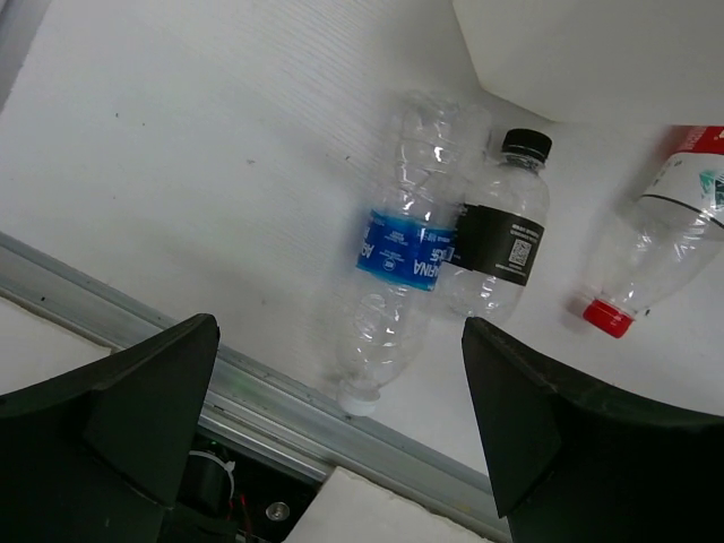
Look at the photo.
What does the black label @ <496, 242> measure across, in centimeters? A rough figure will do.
5 centimeters
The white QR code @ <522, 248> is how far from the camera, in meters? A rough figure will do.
0.29 meters
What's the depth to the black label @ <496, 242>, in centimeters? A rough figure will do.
29 centimeters
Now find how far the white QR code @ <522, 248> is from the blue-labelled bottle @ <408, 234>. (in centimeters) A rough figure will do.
8 centimeters
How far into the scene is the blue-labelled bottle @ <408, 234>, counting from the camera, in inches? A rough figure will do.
11 inches
